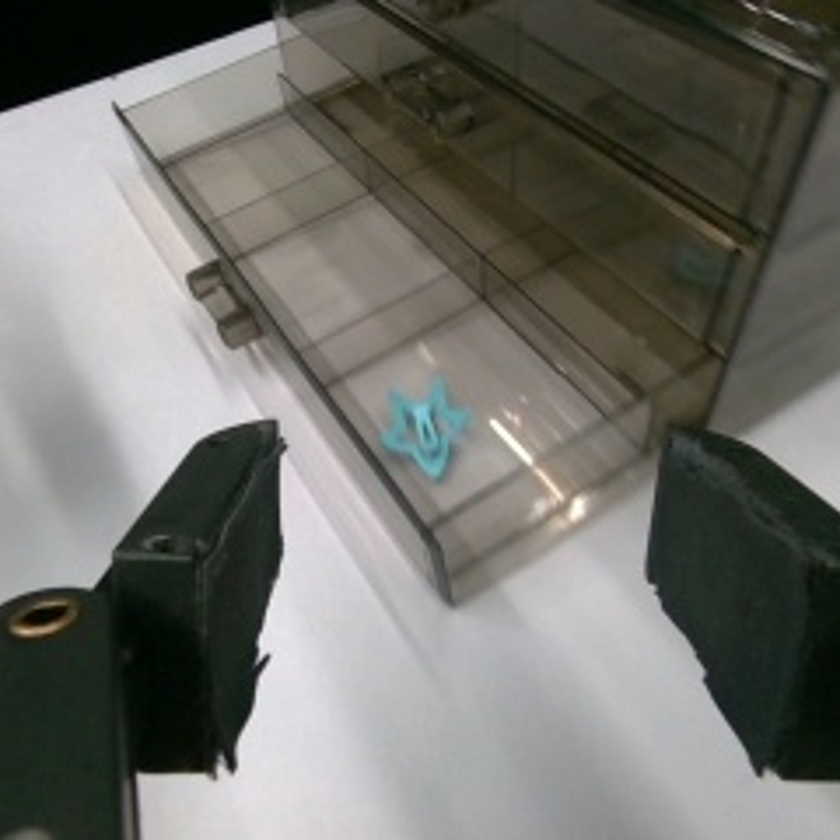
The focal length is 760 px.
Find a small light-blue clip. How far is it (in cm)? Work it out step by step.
Pixel: (421, 428)
Endpoints: (390, 410), (461, 440)
Size in pixels = sqrt((461 - 390)^2 + (440 - 410)^2) = 77 px
Actual size: about 2.2 cm
Distance = focal length * actual size / size in pixels = 760 * 2.2 / 77 = 21.7 cm
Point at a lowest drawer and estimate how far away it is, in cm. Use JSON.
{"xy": [421, 372], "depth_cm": 22.8}
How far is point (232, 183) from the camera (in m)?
0.299
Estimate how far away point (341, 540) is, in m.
0.196
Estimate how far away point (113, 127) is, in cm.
33.9
